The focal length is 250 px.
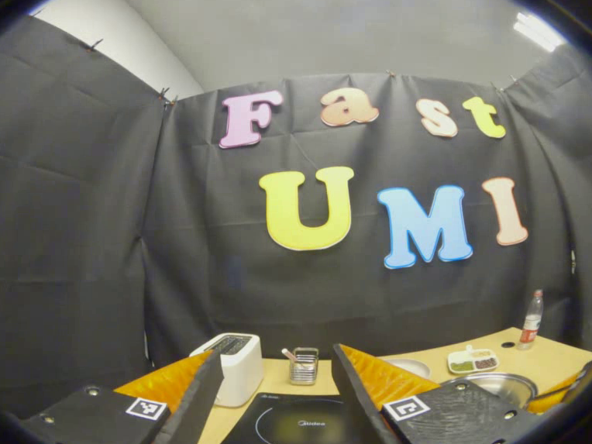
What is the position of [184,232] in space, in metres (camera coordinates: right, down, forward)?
(-0.438, 0.047, 0.900)

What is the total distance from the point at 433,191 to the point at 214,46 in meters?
2.37

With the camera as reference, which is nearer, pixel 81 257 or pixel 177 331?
pixel 81 257

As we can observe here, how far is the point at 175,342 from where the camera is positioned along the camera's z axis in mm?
794

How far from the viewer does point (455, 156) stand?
2.965 ft

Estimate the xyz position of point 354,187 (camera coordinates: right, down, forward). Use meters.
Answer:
(0.223, -0.147, 0.916)

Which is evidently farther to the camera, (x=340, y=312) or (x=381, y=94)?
(x=381, y=94)

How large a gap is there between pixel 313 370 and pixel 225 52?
2770mm

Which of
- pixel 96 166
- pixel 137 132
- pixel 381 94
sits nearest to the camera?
pixel 96 166

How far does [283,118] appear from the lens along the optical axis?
3.417 feet

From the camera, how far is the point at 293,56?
6.275 feet

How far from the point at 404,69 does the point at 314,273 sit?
2.40m

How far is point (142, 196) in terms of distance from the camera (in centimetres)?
91.5

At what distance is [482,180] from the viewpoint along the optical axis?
86.1 cm

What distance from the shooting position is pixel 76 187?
2.004 ft

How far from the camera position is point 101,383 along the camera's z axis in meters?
0.46

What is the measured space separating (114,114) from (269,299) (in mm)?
1130

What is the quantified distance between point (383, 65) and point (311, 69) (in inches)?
28.44

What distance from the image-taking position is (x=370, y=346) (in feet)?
2.52

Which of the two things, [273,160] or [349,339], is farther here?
[273,160]

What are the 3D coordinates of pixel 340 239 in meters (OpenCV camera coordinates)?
(0.159, 0.071, 0.866)

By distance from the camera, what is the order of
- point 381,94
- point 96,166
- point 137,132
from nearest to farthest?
point 96,166 → point 137,132 → point 381,94

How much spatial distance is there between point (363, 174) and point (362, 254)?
13.68 inches
